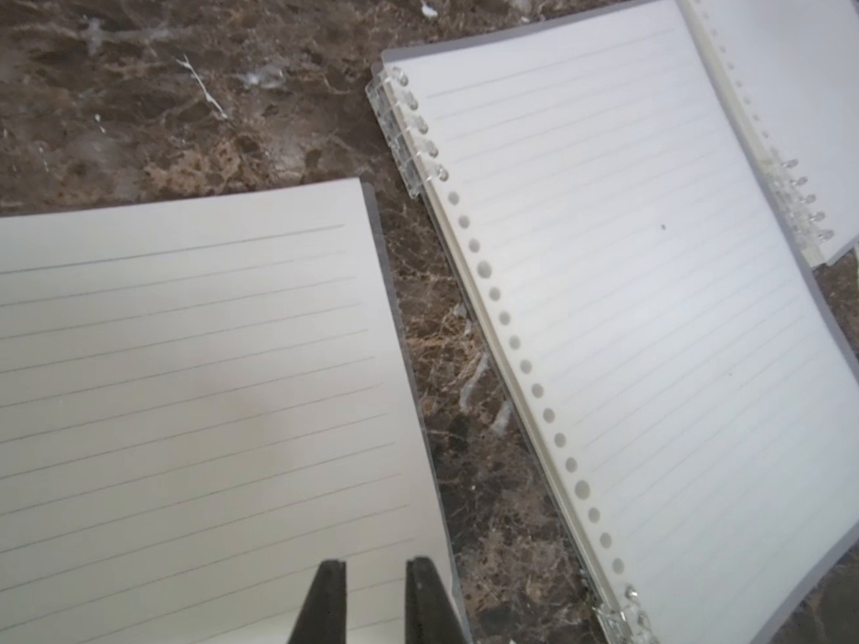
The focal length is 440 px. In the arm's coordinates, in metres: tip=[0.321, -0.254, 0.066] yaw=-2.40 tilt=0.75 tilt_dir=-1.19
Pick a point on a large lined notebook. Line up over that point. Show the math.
Large lined notebook: at (718, 451)
Spot straight below the gripper: (324, 536)
Error right in the image ≈ 0.169 m
Error up in the image ≈ 0.023 m
Image right, in the arm's axes = (cos(yaw), sin(yaw)) = (cos(-2.40), sin(-2.40)) = (-0.737, -0.675)
Image up, in the arm's axes = (-sin(yaw), cos(yaw)) = (0.675, -0.737)
Move = error right * image right + error up * image up = 0.169 * (-0.737, -0.675) + 0.023 * (0.675, -0.737) = (-0.109, -0.131) m
Goal = tip + move = (0.321, -0.254) + (-0.109, -0.131) = (0.212, -0.385) m
Length of the move = sqrt((-0.109)^2 + (-0.131)^2) = 0.170 m
Lined up already (within 0.02 m)? 0.170 >= 0.02, so no
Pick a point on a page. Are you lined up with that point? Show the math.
Page: at (810, 83)
Spot straight below the gripper: (324, 536)
Error right in the image ≈ 0.277 m
Error up in the image ≈ 0.215 m
Image right, in the arm's axes = (cos(yaw), sin(yaw)) = (cos(-2.40), sin(-2.40)) = (-0.737, -0.675)
Image up, in the arm's axes = (-sin(yaw), cos(yaw)) = (0.675, -0.737)
Move = error right * image right + error up * image up = 0.277 * (-0.737, -0.675) + 0.215 * (0.675, -0.737) = (-0.059, -0.345) m
Goal = tip + move = (0.321, -0.254) + (-0.059, -0.345) = (0.262, -0.599) m
Length of the move = sqrt((-0.059)^2 + (-0.345)^2) = 0.350 m
Lined up (within 0.02 m)? 0.350 >= 0.02, so no
